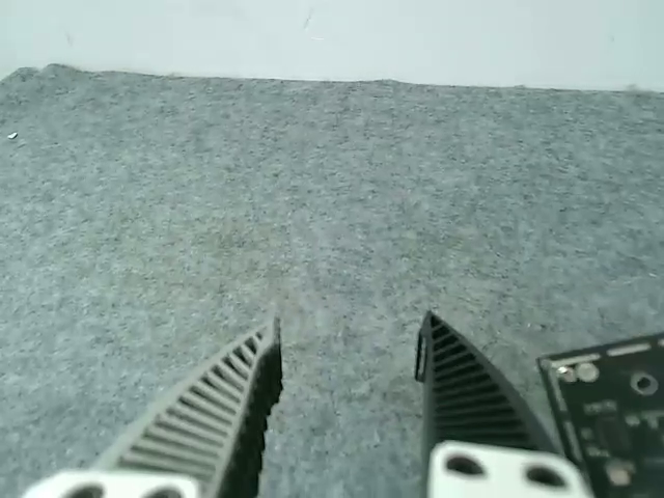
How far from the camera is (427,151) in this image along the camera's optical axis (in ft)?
1.055

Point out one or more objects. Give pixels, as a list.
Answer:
- dark circuit board (609, 410)

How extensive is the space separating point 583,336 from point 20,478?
0.261 meters

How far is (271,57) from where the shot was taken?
0.396 metres

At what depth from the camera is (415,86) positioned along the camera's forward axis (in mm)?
376

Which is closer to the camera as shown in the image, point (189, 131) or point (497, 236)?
point (497, 236)

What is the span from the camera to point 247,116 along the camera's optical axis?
371mm

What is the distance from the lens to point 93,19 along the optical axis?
0.409 meters

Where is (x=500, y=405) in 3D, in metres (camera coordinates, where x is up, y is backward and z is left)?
(-0.030, -0.090, -0.033)

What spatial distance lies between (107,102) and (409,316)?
0.326 m

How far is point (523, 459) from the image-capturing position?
0.241ft

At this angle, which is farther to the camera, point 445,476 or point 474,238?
point 474,238

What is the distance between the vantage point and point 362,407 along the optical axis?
20.9cm

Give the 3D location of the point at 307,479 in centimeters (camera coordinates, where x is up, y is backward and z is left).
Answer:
(-9.4, -19.2, 0.9)

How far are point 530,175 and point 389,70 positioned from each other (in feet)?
0.497

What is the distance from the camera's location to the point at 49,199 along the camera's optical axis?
1.061ft

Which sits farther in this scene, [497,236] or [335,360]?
[497,236]

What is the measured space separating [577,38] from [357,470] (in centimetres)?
32.4
